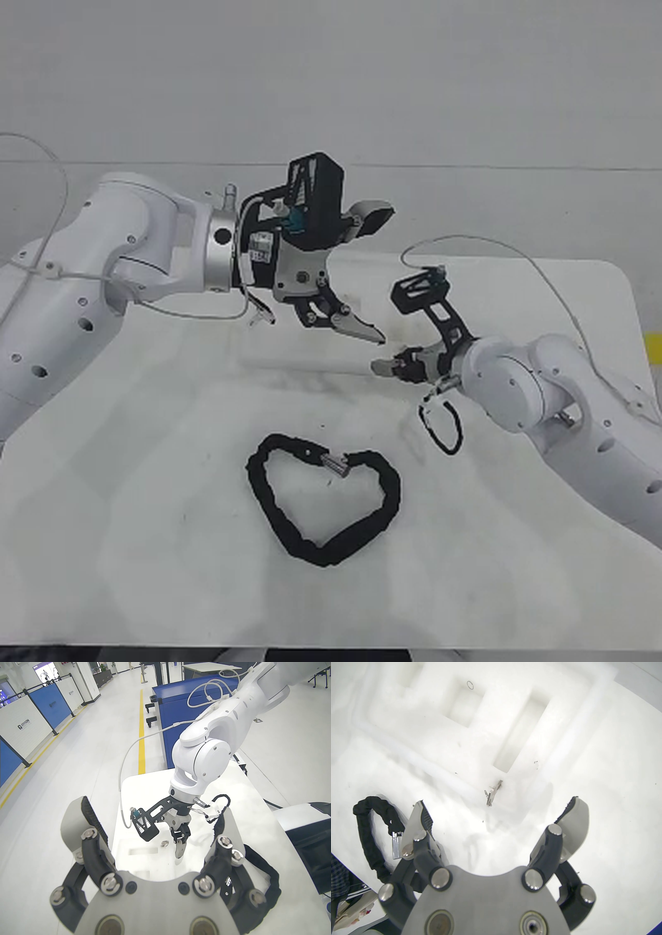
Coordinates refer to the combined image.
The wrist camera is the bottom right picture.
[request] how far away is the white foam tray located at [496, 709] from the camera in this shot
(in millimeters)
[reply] Estimated at 146 mm.
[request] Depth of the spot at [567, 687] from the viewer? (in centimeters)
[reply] 12.6 cm or so.
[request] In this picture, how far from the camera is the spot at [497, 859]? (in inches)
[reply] I'd say 8.4 in.
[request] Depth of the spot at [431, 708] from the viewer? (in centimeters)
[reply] Roughly 16.1 cm from the viewpoint.
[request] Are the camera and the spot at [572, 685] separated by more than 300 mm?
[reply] Nope.
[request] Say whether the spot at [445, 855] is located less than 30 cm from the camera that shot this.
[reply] Yep.
